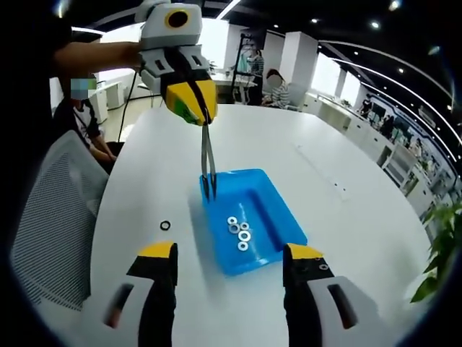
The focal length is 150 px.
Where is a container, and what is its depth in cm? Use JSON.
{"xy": [260, 195], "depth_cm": 29.4}
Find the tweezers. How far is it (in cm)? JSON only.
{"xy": [204, 155], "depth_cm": 15.1}
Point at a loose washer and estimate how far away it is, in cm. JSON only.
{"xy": [166, 225], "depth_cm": 23.1}
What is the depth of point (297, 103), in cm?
214.5
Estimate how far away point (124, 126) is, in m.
2.08
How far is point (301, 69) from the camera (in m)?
3.08
